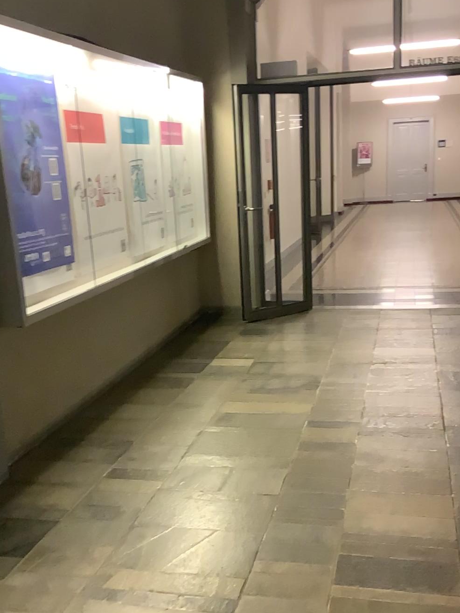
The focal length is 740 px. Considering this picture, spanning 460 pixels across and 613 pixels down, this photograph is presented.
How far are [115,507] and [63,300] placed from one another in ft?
4.36

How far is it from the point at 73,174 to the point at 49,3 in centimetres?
96

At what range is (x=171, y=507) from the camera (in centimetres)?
328

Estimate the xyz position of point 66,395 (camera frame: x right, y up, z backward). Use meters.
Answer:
(-1.00, -0.55, -4.53)

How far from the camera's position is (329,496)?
130 inches

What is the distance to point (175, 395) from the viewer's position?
4.89 m

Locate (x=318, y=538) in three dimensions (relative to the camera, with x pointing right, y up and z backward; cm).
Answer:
(36, -93, -294)

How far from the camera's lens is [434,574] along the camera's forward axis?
2.65 m

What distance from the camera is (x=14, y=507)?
133 inches

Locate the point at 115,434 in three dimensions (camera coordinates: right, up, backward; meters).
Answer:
(-0.66, -0.74, -4.27)

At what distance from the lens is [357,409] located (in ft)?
14.7

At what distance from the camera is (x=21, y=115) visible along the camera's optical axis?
393 centimetres

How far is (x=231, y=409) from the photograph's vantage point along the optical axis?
455cm

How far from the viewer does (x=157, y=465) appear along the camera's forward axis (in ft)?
12.4
